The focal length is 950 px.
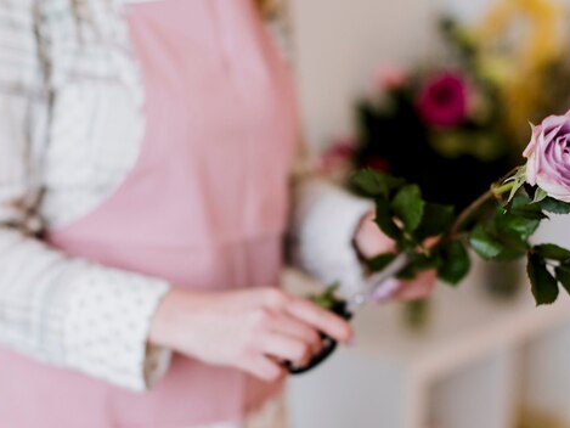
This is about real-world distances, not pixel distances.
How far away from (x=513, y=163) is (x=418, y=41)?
1.42 feet

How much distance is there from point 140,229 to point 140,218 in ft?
0.03

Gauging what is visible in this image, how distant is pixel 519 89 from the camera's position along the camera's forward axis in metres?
2.02

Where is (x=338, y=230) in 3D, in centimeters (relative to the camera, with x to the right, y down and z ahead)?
(6, 2, 106)

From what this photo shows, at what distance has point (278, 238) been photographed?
104 cm

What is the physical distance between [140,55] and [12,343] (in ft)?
0.93

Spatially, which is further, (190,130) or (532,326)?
(532,326)

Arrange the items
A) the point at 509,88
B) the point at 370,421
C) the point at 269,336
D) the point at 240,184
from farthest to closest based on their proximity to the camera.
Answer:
the point at 509,88 > the point at 370,421 > the point at 240,184 > the point at 269,336

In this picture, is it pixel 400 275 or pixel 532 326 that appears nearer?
pixel 400 275

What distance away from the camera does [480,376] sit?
2012 mm

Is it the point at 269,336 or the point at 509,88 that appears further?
the point at 509,88

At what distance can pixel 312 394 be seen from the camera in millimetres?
1788

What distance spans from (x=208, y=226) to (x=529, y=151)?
0.44 meters

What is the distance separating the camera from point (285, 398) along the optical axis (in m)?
1.10

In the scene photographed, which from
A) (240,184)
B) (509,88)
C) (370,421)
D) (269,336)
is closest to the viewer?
(269,336)

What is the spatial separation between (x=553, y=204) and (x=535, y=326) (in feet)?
5.08

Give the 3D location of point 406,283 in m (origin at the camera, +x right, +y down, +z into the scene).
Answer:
(0.12, 0.07, 0.95)

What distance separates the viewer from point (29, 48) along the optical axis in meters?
0.82

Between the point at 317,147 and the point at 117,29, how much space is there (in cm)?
108

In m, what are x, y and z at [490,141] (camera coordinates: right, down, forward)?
(0.41, -0.14, 1.88)

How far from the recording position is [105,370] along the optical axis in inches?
32.1

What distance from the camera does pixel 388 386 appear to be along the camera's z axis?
1642 millimetres

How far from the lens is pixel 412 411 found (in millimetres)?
1626
